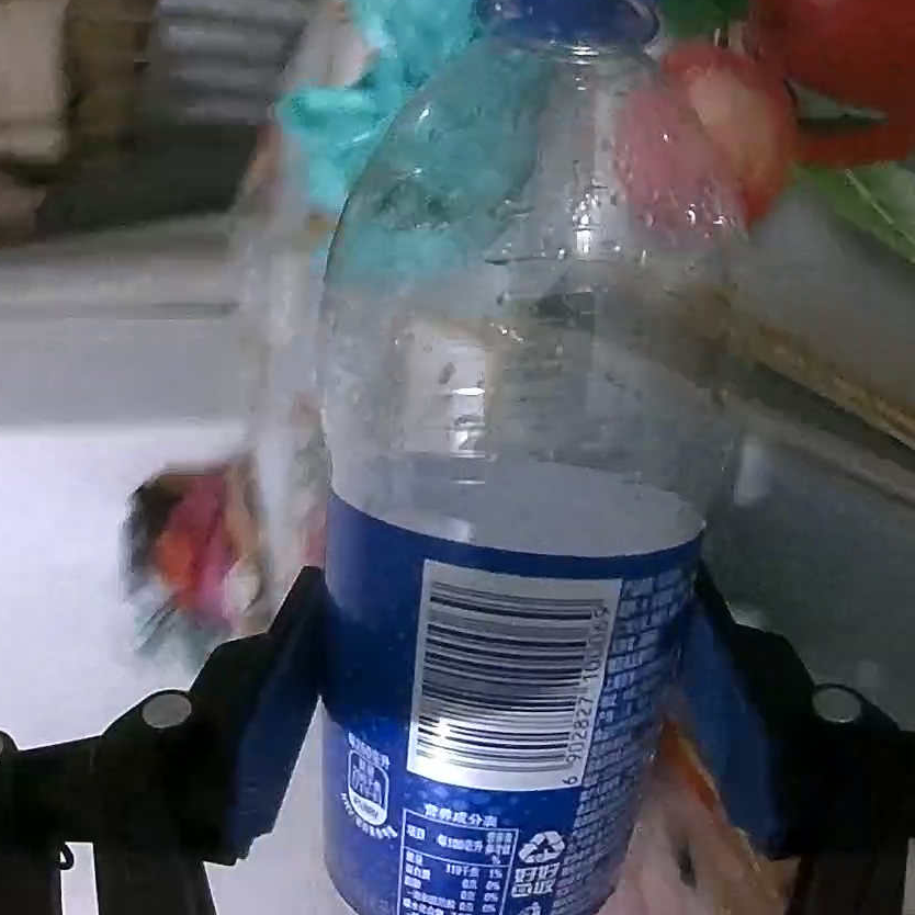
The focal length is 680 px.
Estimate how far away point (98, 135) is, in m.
1.940
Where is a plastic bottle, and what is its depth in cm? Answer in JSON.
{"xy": [530, 441], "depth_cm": 9.0}
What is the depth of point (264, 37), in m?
1.935
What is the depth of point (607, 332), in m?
0.089
